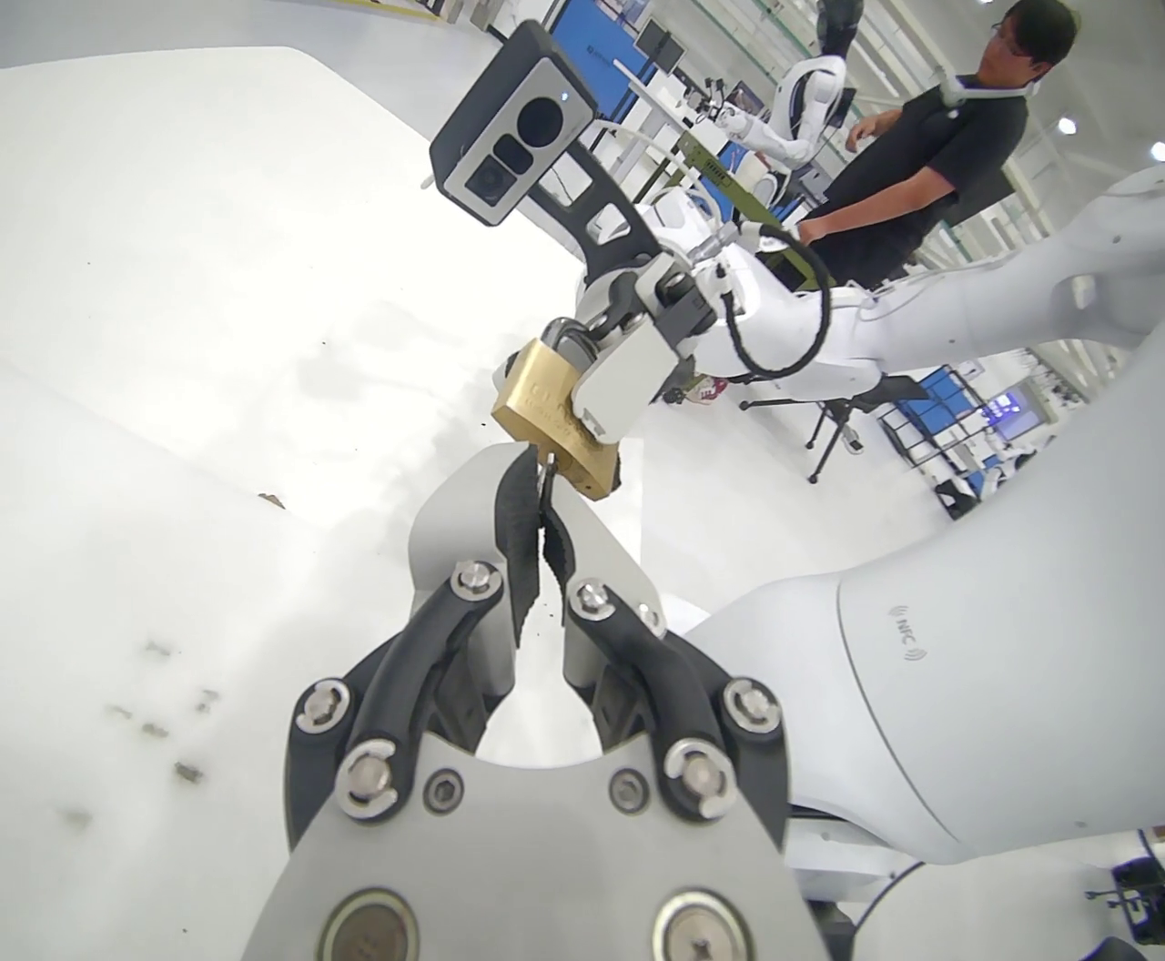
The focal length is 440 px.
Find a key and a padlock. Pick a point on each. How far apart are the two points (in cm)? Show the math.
Key: at (546, 473), depth ≈ 13.2 cm
Padlock: at (542, 408), depth ≈ 12.8 cm
Difference in the image plane ≈ 1.9 cm
Depth difference = 13.2 − 12.8 = 0.4 cm
Total distance = √(difference in the image plane² + depth difference²) = √(1.9² + 0.4²) = 1.9 cm
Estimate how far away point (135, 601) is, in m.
0.159
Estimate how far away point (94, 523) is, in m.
0.163
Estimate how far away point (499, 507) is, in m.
0.105
